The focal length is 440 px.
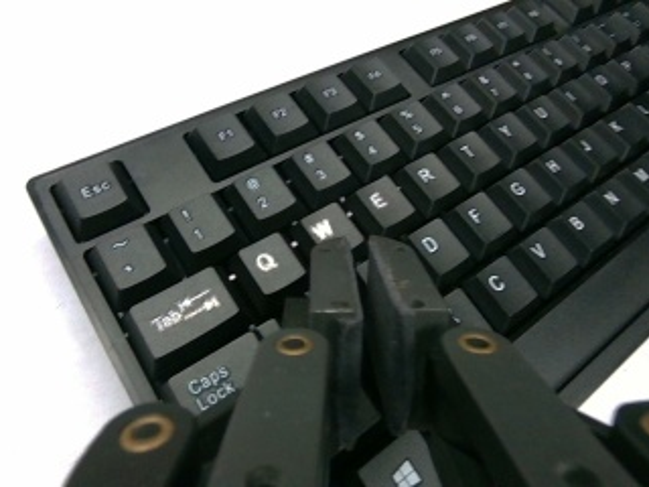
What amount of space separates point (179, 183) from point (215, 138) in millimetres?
17

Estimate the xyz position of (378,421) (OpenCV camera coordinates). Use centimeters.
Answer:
(1.0, 3.5, 8.6)

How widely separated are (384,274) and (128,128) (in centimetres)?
11.2

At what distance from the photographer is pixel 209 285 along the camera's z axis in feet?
0.351

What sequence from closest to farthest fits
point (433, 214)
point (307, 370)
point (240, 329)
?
point (307, 370), point (240, 329), point (433, 214)

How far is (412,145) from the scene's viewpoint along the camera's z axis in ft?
0.455

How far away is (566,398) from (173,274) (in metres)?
0.104

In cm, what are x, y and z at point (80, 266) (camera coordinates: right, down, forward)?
(-6.0, 0.6, 10.7)

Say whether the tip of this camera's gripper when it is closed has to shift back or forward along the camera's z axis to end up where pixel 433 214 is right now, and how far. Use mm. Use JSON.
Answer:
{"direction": "forward", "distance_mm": 18}

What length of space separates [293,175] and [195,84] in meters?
0.067

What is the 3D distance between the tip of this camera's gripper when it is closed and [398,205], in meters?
0.025

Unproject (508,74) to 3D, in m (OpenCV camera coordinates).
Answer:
(0.069, -0.063, 0.165)

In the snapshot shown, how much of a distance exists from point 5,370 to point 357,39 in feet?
0.573

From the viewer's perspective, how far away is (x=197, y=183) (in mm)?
123

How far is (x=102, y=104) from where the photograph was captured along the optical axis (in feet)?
0.503

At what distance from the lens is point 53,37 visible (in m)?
0.165

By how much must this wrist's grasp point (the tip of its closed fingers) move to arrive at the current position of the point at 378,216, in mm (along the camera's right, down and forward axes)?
(6, -15, 10)

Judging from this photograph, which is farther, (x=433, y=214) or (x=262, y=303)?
(x=433, y=214)

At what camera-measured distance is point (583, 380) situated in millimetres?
118

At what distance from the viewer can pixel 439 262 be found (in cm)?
12.0

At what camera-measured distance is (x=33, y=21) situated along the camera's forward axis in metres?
0.167

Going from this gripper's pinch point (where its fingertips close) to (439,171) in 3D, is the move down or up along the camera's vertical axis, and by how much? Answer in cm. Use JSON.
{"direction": "up", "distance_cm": 2.9}

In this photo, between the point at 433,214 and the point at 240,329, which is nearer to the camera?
the point at 240,329

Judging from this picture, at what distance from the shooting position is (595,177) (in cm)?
14.8

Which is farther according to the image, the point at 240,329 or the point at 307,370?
the point at 240,329

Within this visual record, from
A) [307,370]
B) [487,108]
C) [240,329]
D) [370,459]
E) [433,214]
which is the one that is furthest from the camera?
[487,108]

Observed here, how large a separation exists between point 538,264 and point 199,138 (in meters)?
0.104
